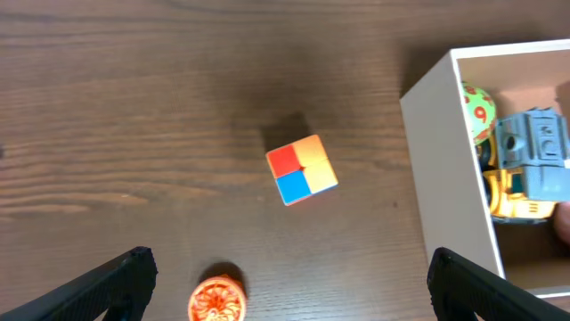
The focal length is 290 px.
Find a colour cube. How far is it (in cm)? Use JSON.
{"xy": [299, 164], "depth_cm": 25.6}
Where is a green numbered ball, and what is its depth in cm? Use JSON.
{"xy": [479, 102], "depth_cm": 25.0}
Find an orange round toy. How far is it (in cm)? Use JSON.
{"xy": [216, 304], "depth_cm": 25.7}
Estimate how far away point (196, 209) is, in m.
0.297
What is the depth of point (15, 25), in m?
0.330
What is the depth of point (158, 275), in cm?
28.5
